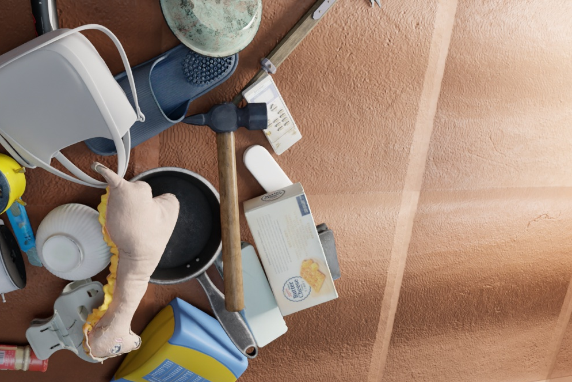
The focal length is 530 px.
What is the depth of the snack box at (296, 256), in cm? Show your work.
Endpoints: (270, 191), (310, 307)
Actual size ≈ 20.7 cm
Size in the image = sqrt((310 - 270)^2 + (307 - 191)^2) = 123 px
Distance = focal length * actual size / size in the image = 530 * 20.7 / 123 = 89.2 cm
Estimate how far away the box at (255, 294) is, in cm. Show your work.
Endpoints: (220, 253), (268, 343)
Actual size ≈ 17.9 cm
Size in the image = sqrt((268 - 220)^2 + (343 - 253)^2) = 102 px
Distance = focal length * actual size / size in the image = 530 * 17.9 / 102 = 93.0 cm
